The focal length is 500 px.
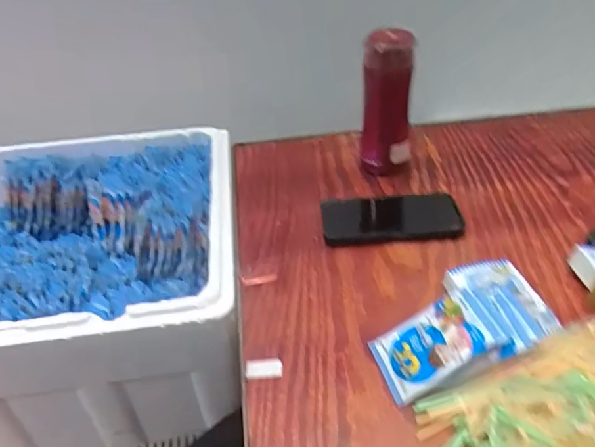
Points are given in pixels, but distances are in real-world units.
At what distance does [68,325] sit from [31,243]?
0.359 m

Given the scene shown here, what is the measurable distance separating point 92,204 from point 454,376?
565 millimetres

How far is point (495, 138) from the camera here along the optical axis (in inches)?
30.80

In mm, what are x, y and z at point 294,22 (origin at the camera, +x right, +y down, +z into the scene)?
(-3, -196, 488)

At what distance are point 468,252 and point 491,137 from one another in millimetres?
294

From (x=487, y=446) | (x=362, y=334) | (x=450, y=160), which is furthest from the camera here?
(x=450, y=160)

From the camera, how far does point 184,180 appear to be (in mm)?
753

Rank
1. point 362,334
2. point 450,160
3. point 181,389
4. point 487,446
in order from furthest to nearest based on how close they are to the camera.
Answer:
point 450,160, point 181,389, point 362,334, point 487,446

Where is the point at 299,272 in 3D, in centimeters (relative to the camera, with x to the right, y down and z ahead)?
(0.3, 5.6, 57.0)

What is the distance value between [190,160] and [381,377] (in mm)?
464

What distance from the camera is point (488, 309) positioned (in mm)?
439

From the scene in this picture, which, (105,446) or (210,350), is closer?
(210,350)

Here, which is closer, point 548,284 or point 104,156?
point 548,284

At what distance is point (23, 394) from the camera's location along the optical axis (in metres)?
0.543

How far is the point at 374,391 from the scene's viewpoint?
1.404ft

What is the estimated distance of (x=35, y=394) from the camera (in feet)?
1.791

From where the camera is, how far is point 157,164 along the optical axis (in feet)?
2.613

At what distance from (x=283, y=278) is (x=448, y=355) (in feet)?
0.678

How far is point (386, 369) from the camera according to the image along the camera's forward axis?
1.457ft

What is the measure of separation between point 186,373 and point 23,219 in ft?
1.438

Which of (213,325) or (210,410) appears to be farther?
(210,410)

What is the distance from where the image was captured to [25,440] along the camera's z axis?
59.3 cm

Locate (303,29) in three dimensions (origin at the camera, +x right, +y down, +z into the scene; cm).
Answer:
(0.7, -20.7, 53.4)
